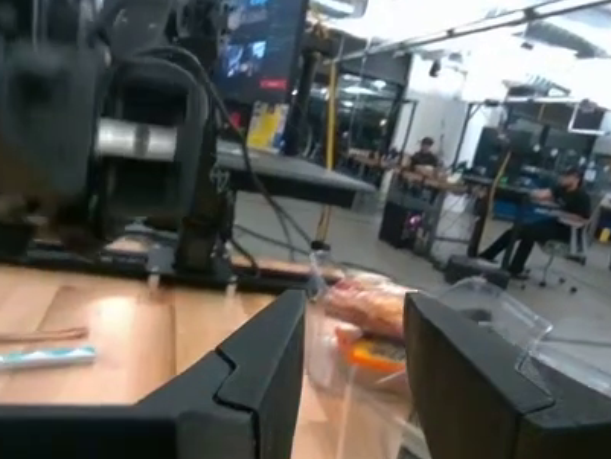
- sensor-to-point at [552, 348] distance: 277.7 centimeters
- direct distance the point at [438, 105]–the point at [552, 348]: 288.6 centimeters
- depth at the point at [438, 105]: 492.8 centimeters
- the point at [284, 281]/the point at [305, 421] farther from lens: The point at [284, 281]
